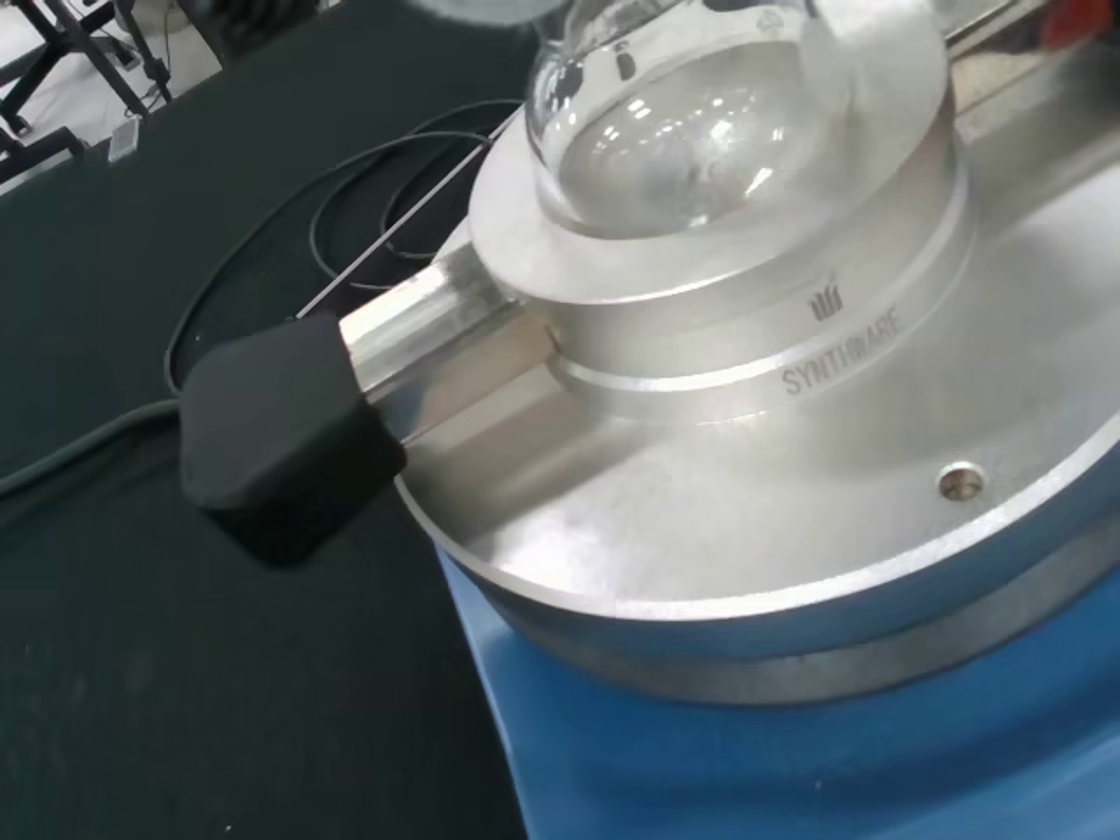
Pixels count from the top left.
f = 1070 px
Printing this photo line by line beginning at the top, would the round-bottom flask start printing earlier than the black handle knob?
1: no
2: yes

2

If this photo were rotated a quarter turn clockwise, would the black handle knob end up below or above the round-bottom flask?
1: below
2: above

2

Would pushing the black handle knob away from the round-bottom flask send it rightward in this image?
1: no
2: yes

1

